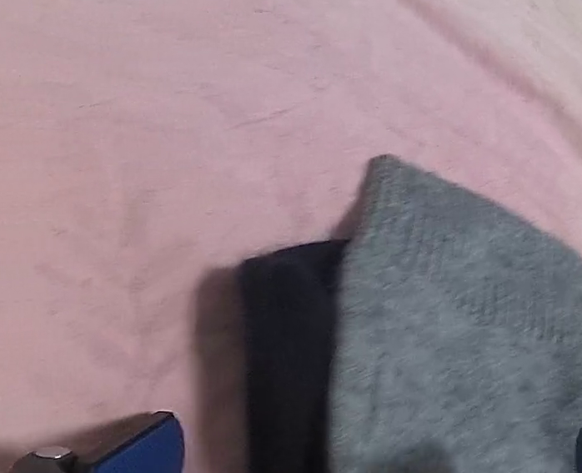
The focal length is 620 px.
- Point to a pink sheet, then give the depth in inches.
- (19, 49), 6.9 inches
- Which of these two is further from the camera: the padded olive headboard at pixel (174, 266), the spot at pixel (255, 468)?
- I can't spot any padded olive headboard.
